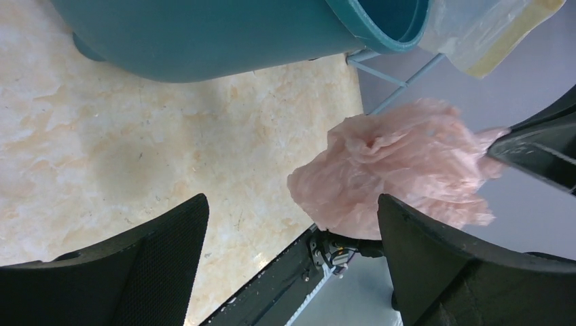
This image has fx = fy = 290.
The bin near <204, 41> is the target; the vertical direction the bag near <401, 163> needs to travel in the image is up.
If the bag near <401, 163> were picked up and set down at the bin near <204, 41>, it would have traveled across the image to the left.
